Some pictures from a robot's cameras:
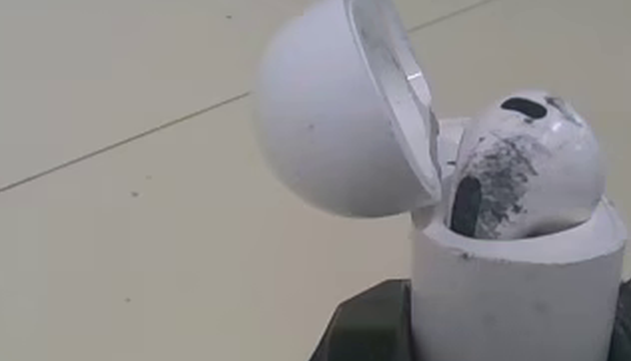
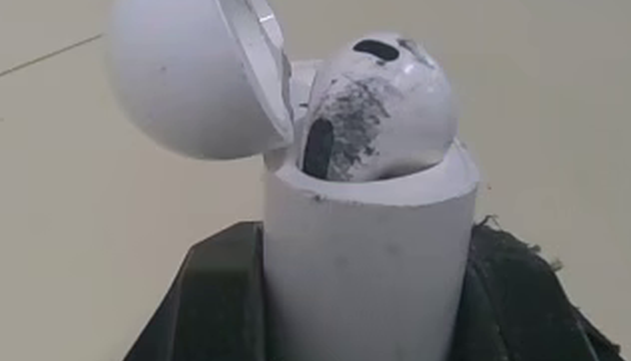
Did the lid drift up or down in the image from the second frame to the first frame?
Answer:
Down
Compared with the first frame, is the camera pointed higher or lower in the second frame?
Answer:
Lower
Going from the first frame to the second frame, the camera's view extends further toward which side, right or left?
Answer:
Right
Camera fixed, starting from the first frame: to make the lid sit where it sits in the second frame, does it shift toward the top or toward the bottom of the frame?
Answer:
Toward the top
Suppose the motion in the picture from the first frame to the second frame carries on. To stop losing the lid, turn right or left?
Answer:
Left
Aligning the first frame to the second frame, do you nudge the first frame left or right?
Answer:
Left
